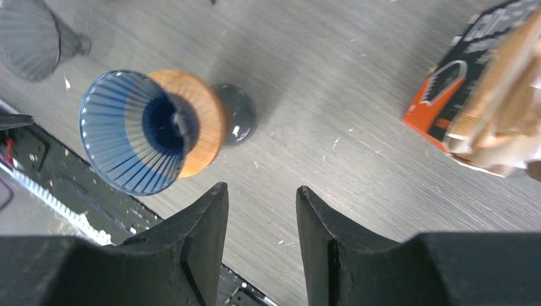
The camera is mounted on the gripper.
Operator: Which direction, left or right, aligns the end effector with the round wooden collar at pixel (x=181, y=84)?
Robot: It's left for the round wooden collar at pixel (x=181, y=84).
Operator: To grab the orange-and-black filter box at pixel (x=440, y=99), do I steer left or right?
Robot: I'd say right.
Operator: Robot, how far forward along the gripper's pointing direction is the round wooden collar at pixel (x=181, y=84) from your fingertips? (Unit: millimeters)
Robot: 122 mm from the fingertips.
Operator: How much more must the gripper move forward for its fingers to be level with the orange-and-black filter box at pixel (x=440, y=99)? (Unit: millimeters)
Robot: 121 mm more.
